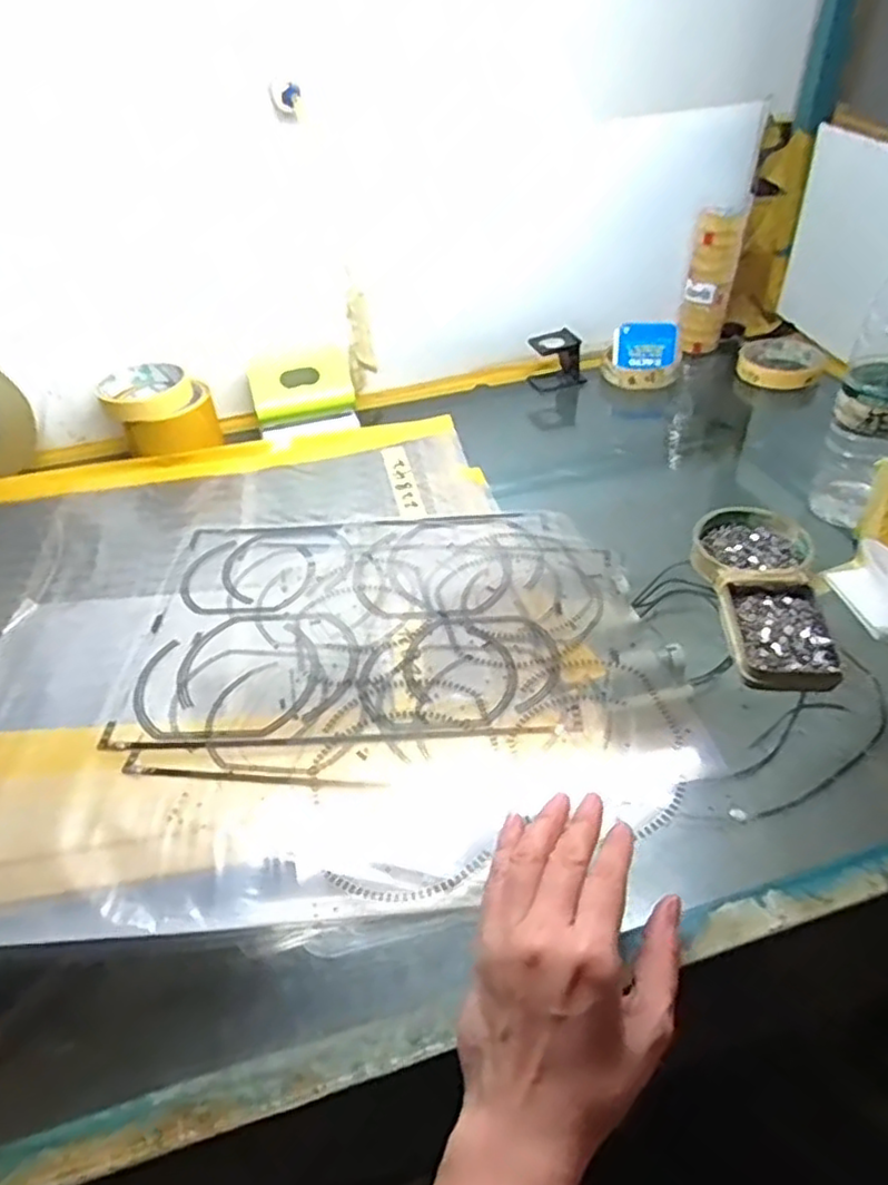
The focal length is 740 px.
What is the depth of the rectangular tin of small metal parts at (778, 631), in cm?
47.7
